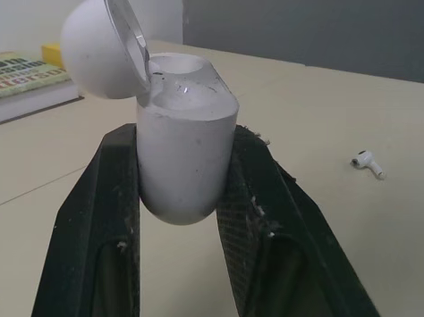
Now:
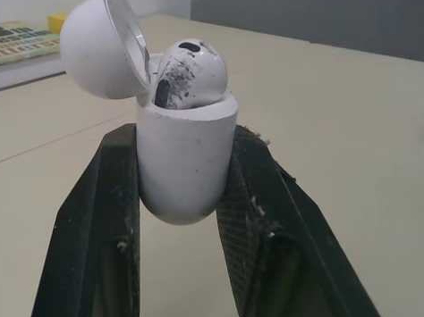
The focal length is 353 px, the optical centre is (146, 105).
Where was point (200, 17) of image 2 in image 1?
[193, 41]
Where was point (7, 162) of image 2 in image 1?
[5, 206]
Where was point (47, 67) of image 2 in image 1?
[43, 99]
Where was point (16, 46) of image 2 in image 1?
[11, 79]
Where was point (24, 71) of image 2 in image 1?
[19, 105]
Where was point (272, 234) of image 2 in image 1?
on the gripper
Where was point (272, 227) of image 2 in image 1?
on the gripper
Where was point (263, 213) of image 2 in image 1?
on the gripper
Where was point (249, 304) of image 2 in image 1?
on the gripper
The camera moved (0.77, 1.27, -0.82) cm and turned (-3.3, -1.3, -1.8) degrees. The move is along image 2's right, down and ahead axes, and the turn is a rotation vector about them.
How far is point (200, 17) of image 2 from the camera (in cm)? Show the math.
Match in image 1: (193, 41)
Lens distortion: small
Without the rotation = (193, 41) rotated by (3.3, 1.3, 1.8) degrees = (204, 21)
Shift in x = 204 − 200 = 4 px, too small to triangulate
Depth ≈ 89.5 cm
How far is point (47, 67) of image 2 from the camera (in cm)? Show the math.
Match in image 1: (43, 99)
Lens distortion: small
Without the rotation = (43, 99) rotated by (3.3, 1.3, 1.8) degrees = (52, 76)
Shift in y = 76 − 67 = 9 px, too small to triangulate
Depth ≈ 46.4 cm
